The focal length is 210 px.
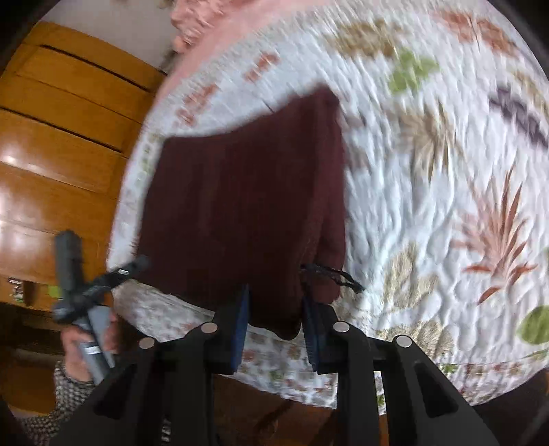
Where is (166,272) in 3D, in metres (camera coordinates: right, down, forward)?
(-0.122, 0.044, 0.212)

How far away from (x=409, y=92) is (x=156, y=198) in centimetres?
32.7

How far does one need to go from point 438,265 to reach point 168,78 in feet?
3.875

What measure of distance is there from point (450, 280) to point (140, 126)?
2.143 metres

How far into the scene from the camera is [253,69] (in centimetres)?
29.6

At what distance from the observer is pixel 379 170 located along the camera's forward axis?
0.160 m

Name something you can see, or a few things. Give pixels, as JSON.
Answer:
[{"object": "black drawstring", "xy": [329, 274]}]

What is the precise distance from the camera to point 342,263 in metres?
0.157

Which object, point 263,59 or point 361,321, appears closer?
point 361,321

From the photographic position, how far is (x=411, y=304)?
125 millimetres

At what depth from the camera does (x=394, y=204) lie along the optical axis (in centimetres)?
14.8

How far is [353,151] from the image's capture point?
0.177m

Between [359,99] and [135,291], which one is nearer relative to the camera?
[359,99]

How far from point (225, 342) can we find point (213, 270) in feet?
0.320

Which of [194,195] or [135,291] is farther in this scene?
[135,291]

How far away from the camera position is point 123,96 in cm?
123.0

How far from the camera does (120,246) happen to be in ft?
1.578

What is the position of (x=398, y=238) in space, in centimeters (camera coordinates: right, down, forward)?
(9.5, 0.4, 14.2)
